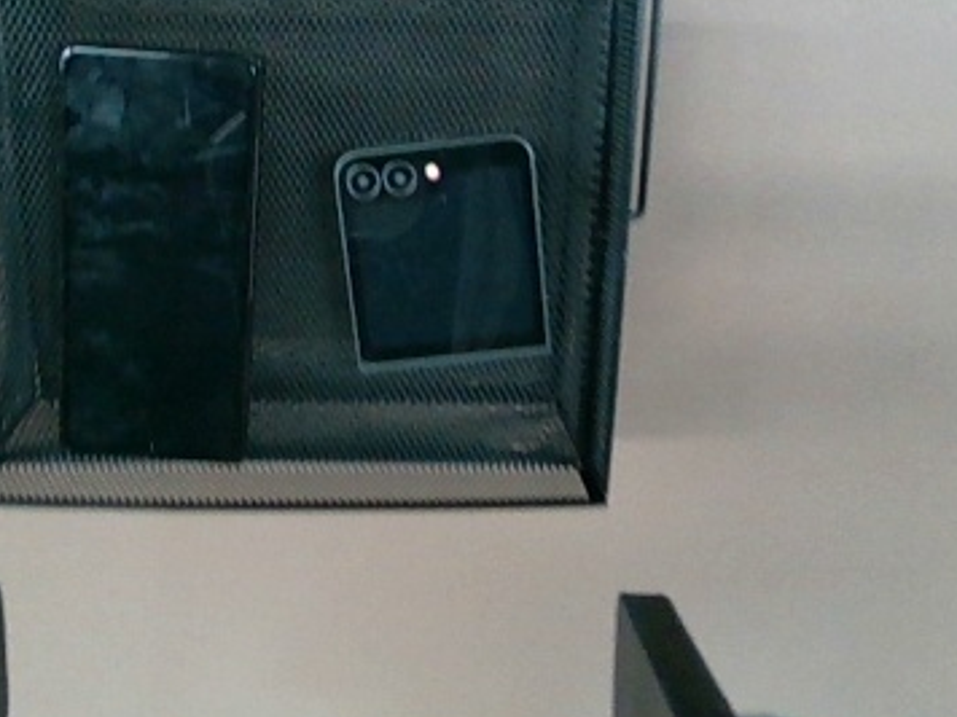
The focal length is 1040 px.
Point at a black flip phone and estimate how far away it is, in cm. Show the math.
Pixel: (157, 122)
Opposite edges: (161, 52), (161, 457)
Apparent size = 457 − 52 = 405 px
Physical size ≈ 15.3 cm
Depth = focal length × physical size ÷ apparent size = 1040 × 15.3 ÷ 405 = 39.3 cm
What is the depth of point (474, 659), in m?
0.59
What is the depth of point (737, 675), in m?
0.59
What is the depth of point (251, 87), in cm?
36.5
